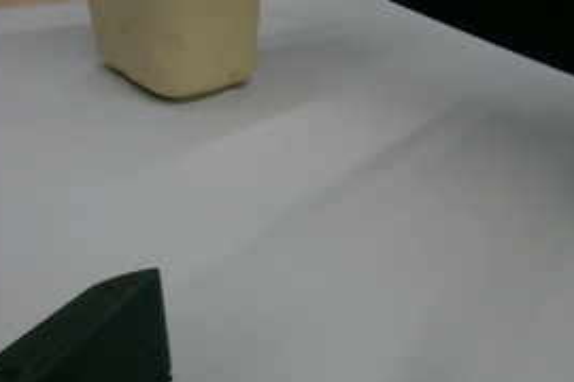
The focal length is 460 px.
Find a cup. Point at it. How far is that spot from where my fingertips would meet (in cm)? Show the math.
Where the fingertips would meet: at (392, 281), depth ≈ 11.2 cm
Cup: at (179, 41), depth ≈ 25.9 cm
Forward = object depth − fingertip depth = 25.9 − 11.2 = 14.7 cm
Right of the fingertips ≈ -10.6 cm
Down from the fingertips ≈ -12.7 cm
Total distance = √(forward² + right² + down²) = √(14.7² + (-10.6)² + (-12.7)²) = 22.1 cm
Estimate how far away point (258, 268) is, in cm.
20.3
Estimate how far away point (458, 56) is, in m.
0.489
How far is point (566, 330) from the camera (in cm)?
21.7
